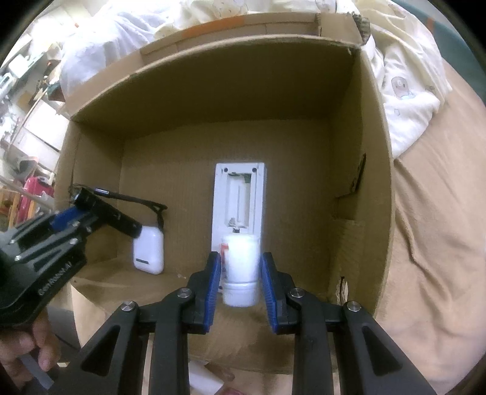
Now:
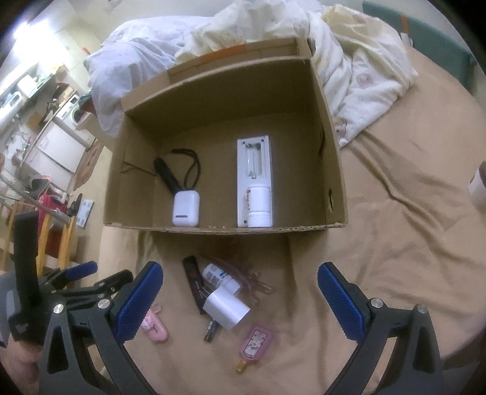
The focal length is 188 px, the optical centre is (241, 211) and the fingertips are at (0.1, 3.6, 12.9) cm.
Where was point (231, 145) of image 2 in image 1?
[210, 166]
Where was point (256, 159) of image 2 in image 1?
[243, 199]
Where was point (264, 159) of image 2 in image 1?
[254, 201]
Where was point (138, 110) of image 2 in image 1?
[89, 111]
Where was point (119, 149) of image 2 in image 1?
[63, 171]
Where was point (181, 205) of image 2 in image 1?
[141, 249]
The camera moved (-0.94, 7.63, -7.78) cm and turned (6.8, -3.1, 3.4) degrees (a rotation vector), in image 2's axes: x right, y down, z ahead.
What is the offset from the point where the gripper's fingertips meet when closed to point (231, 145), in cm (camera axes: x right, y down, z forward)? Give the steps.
Match in image 1: (210, 166)
Lens distortion: small
With the camera's turn undone = (210, 166) rotated by (-6.8, 3.1, -3.4) degrees = (219, 191)
Disparity in y = 191 − 145 = 46 px
Pixels from centre = 191 − 211 = -20 px
Depth = (focal length × move down − pixels from centre × move ahead) / disparity = (188 × 7.63 − (-20) × (-7.78)) / 46 = (1434.44 − 155.6) / 46 = 1278.84 / 46 = 27.8 cm
Right of the camera ≈ -1.5 cm
Down from the camera ≈ -10.2 cm
Offset = (right, down, depth) − fingertips = (-1.5, -10.2, 27.8) − (0.1, 3.6, 12.9) = (-1.6, -13.8, 14.9) cm
Between the fingers? no
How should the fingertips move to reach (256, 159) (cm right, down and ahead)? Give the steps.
Match in image 1: (243, 199)
Lens distortion: small
With the camera's turn undone = (243, 199) rotated by (-6.8, 3.1, -3.4) degrees = (253, 221)
Disparity in y = 221 − 159 = 62 px
Pixels from centre = 221 − 211 = 10 px
Depth = (focal length × move down − pixels from centre × move ahead) / disparity = (188 × 7.63 − 10 × (-7.78)) / 62 = (1434.44 − (-77.8)) / 62 = 1512.24 / 62 = 24.4 cm
Right of the camera = (x − centre x) × depth / focal length = (256 − 241) × 24.4 / 188 = 1.9 cm
Down from the camera = (y − centre y) × depth / focal length = (159 − 211) × 24.4 / 188 = -6.7 cm
Offset = (right, down, depth) − fingertips = (1.9, -6.7, 24.4) − (0.1, 3.6, 12.9) = (1.8, -10.3, 11.5) cm
Between the fingers? no
